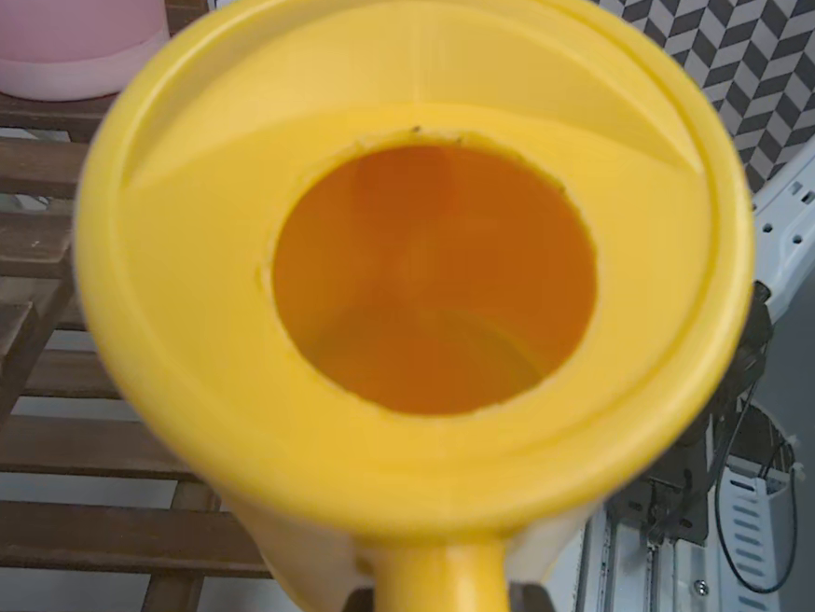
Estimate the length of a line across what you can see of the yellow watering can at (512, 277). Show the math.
Actual size ≈ 7.4 cm
Opposite edges: (215, 488), (723, 129)
Size in the image = √((723 - 215)² + (488 - 129)²) = 622 px
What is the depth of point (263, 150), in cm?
8.2
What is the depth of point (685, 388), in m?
0.067
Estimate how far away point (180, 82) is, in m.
0.084
